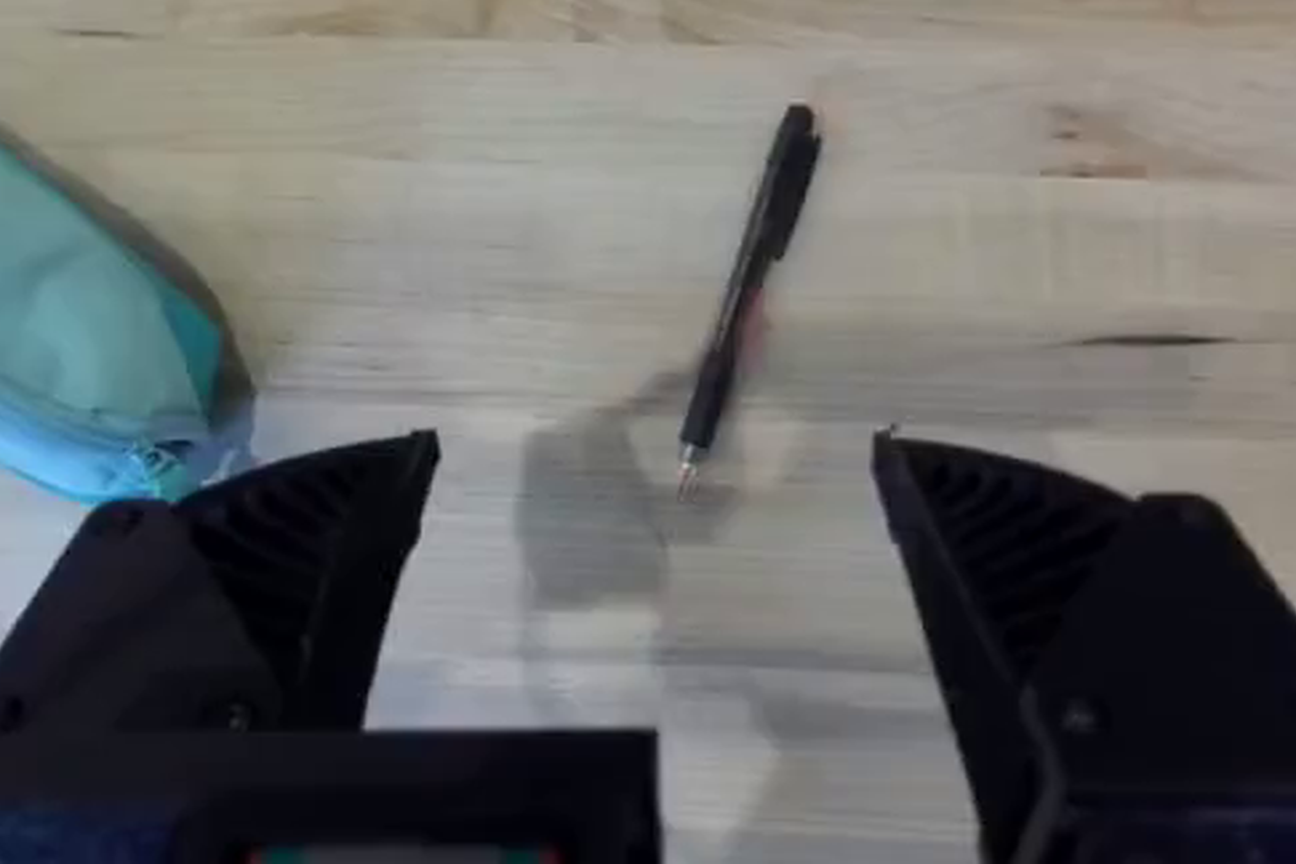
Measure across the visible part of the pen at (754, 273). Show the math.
Physical size ≈ 14.3 cm
Edge pixels: (686, 487), (808, 109)
Size in pixels = √((808 - 686)² + (487 - 109)²) = 397 px
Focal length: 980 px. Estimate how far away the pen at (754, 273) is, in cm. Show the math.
Distance = focal length × physical size / size in pixels = 980 × 14.3 / 397 = 35.3 cm
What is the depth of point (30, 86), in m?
0.370
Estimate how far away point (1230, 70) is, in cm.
35.6
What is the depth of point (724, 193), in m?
0.360
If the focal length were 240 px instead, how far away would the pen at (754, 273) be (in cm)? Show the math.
Distance = focal length × physical size / size in pixels = 240 × 14.3 / 397 = 8.6 cm
